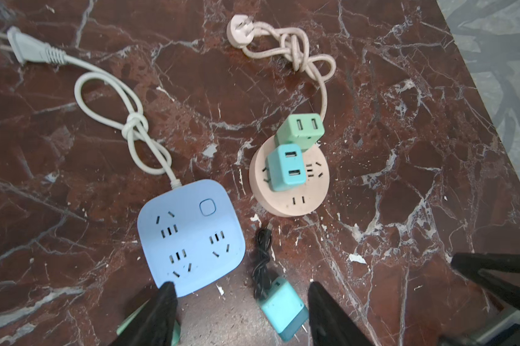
If you swept your eyes up from the bottom edge of the picture, which of the round pink socket hub at (x=297, y=200) or the mint-green plug at (x=299, y=130) would you come to first?
A: the round pink socket hub
B: the mint-green plug
A

If the items were listed from top to bottom as they appear in the image, would the round pink socket hub at (x=297, y=200) come after the mint-green plug at (x=299, y=130)?
A: yes
B: no
A

If this photo were mirrored horizontally, on which side of the gripper would the round pink socket hub at (x=297, y=200) appear, right or left?
A: left
B: right
A

